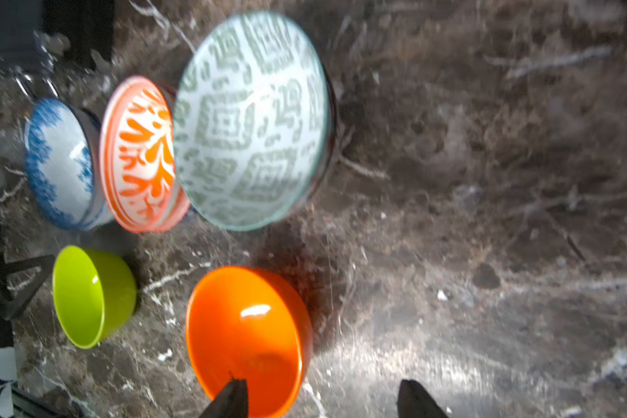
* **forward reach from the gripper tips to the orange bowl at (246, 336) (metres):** 0.12
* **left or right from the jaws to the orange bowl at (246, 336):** left
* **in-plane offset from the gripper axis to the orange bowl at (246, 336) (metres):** left 0.07 and down 0.10
